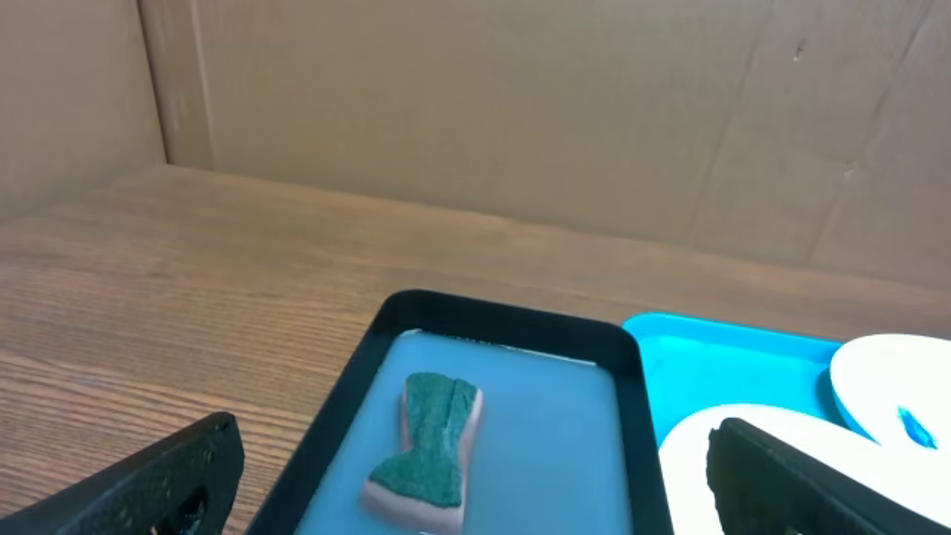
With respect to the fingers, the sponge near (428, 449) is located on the left.
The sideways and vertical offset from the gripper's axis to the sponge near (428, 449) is 2.6 cm left and 13.1 cm down.
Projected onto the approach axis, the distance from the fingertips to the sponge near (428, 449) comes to 12.1 cm.
